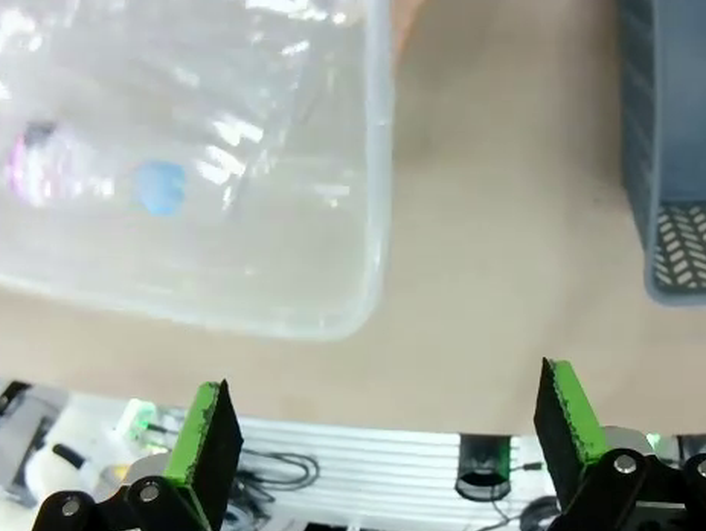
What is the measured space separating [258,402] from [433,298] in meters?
0.26

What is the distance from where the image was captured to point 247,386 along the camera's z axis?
2.018ft

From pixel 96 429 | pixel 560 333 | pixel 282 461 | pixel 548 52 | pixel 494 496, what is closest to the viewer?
pixel 548 52

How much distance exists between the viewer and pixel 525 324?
1.600 feet

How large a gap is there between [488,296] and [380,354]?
0.421 feet

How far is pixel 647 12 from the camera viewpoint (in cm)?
23.7

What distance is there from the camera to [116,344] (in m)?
0.63

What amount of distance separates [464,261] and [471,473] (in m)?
0.42

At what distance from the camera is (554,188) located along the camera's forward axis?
410 mm

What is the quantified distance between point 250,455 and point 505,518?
471mm

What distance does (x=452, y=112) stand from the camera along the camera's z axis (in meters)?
0.39

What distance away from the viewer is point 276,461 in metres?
0.93

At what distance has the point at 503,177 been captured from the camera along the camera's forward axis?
1.359 ft

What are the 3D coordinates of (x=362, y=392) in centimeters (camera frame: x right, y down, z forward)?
(0.9, 13.5, 57.9)

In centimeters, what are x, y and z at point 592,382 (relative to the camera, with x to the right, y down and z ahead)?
(23.9, 11.8, 51.1)

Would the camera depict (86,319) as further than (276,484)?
No

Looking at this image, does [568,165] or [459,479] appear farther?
[459,479]

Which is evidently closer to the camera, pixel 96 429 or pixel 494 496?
pixel 494 496

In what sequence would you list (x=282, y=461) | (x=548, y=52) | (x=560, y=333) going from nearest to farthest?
(x=548, y=52) < (x=560, y=333) < (x=282, y=461)

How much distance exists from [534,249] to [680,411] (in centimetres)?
27.4

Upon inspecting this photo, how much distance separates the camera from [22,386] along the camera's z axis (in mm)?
2050

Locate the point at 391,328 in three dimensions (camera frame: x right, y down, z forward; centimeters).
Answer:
(3.6, 6.0, 52.1)

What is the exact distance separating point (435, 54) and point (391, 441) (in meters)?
0.63
